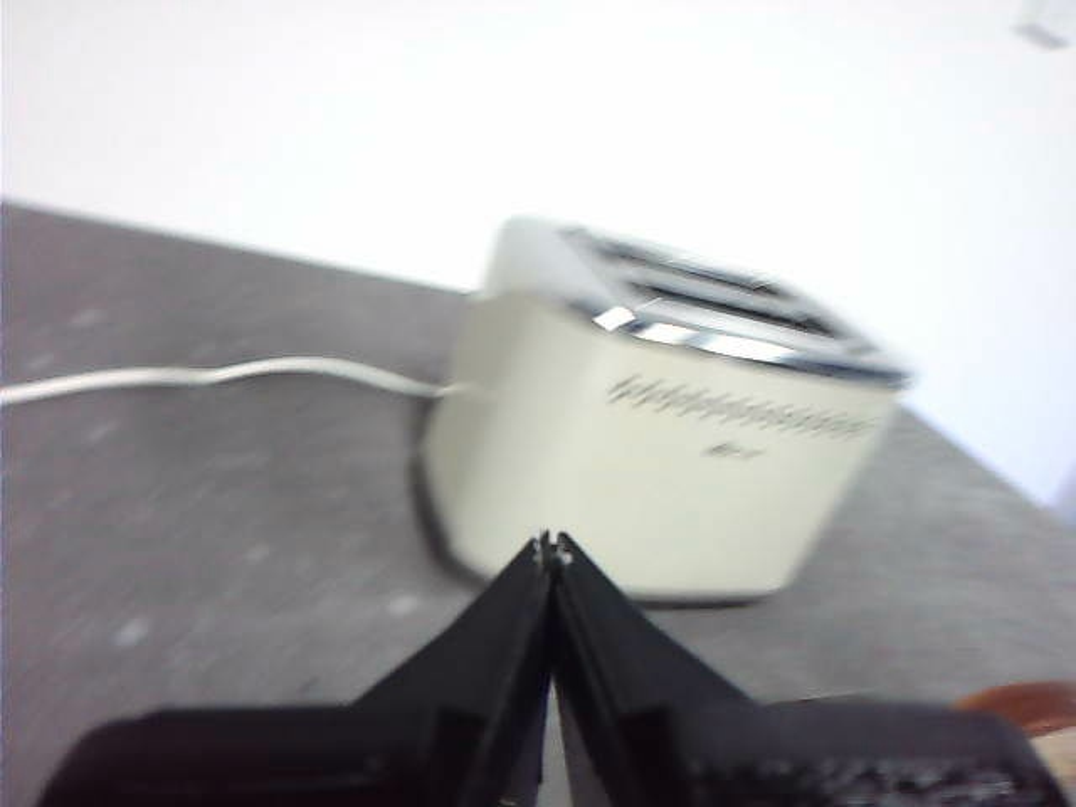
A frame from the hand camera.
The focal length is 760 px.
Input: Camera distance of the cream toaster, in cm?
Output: 38.5
